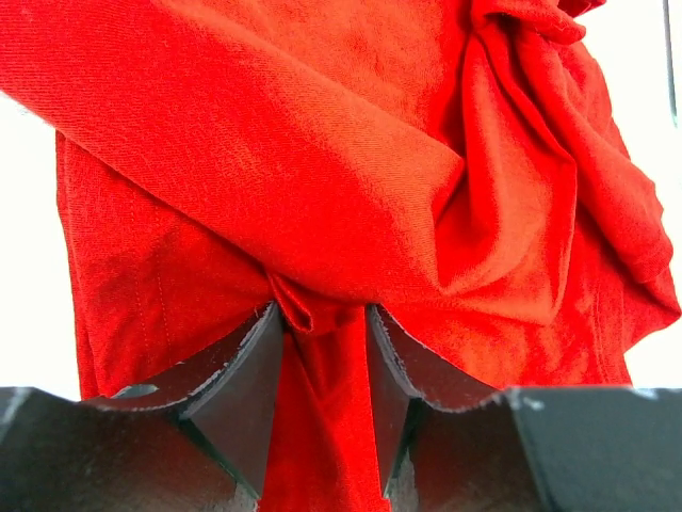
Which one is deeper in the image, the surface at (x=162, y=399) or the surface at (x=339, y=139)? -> surface at (x=339, y=139)
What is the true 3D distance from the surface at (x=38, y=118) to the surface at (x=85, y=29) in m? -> 0.031
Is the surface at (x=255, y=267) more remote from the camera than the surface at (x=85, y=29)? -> yes
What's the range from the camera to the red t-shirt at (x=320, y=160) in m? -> 0.122
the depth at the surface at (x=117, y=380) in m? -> 0.117
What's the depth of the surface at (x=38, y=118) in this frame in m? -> 0.117
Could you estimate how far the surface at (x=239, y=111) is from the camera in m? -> 0.116
